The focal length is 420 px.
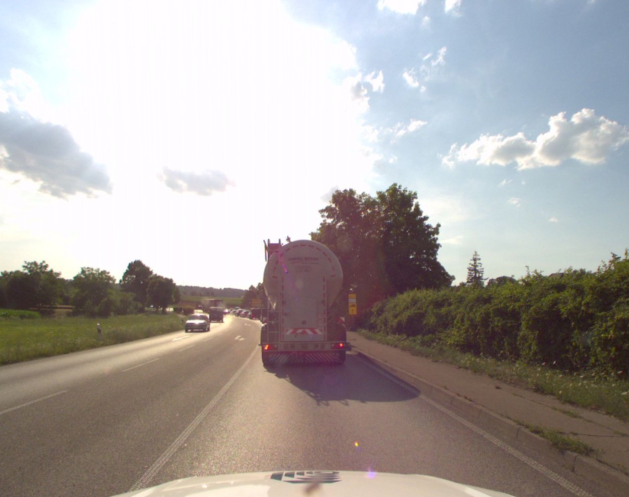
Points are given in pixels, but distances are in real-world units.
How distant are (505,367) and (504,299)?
2.56 m

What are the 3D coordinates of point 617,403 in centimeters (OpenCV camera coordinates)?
(418, 212, 570)

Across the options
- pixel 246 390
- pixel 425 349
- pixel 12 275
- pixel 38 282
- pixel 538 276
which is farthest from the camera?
pixel 38 282

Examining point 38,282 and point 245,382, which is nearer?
point 245,382

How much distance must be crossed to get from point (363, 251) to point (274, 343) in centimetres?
2459

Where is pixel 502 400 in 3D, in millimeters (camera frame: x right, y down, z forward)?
(2951, 2352, 6425)

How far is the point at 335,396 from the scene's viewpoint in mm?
7387

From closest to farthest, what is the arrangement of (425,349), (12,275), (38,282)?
1. (425,349)
2. (12,275)
3. (38,282)

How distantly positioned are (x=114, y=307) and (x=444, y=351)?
239ft

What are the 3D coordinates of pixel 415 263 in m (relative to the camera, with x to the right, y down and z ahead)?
(7.62, 1.23, 32.56)

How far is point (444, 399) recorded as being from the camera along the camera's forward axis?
7072 millimetres

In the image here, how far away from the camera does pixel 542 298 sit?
31.6ft

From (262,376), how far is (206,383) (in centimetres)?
139

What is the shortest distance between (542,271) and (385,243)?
2559 cm

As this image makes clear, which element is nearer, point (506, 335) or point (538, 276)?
point (506, 335)

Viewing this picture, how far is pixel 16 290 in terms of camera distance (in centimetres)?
6930

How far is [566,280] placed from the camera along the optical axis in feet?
32.8

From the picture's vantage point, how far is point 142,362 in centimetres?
1275

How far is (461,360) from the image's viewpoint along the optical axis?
9.88 metres

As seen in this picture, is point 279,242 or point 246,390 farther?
point 279,242

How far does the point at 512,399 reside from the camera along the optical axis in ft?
21.3

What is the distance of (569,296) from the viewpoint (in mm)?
8595

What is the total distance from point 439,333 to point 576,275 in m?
5.44
